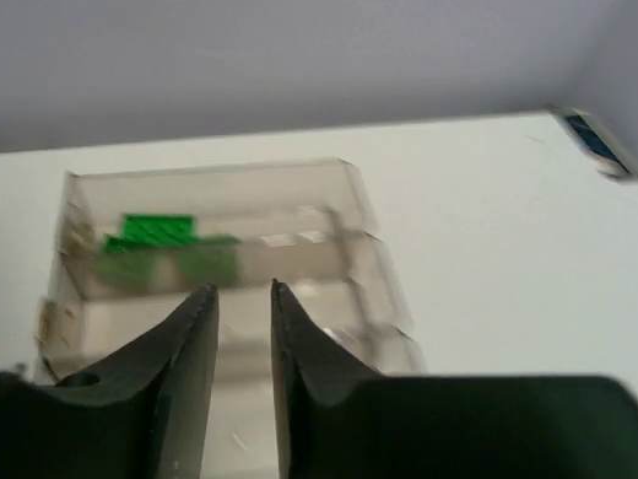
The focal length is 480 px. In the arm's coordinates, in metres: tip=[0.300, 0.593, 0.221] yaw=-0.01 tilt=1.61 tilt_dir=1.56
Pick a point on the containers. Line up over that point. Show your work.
Containers: pixel (215, 184)
Spot straight below the gripper: (233, 477)
Error right in the picture ~ -0.025 m
Error up in the picture ~ 0.209 m
Picture right, in the arm's axes = (cos(yaw), sin(yaw)) = (cos(-0.01), sin(-0.01)) = (1.000, -0.010)
Picture up, in the arm's axes = (-sin(yaw), cos(yaw)) = (0.010, 1.000)
Move = error right * picture right + error up * picture up = -0.025 * (1.000, -0.010) + 0.209 * (0.010, 1.000) = (-0.023, 0.209) m
New position = tip + move = (0.300, 0.593) + (-0.023, 0.209) = (0.277, 0.802) m
Distance to move = sqrt((-0.023)**2 + 0.209**2) = 0.210 m
Lined up already (within 0.02 m)? 0.210 >= 0.02, so no
